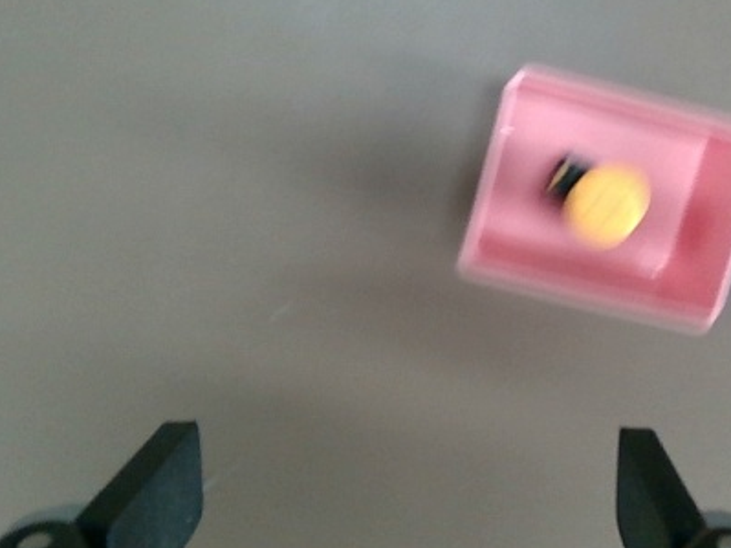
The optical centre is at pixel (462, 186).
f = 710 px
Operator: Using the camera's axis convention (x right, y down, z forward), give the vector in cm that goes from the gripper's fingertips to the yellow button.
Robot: [8.4, -5.1, 19.7]
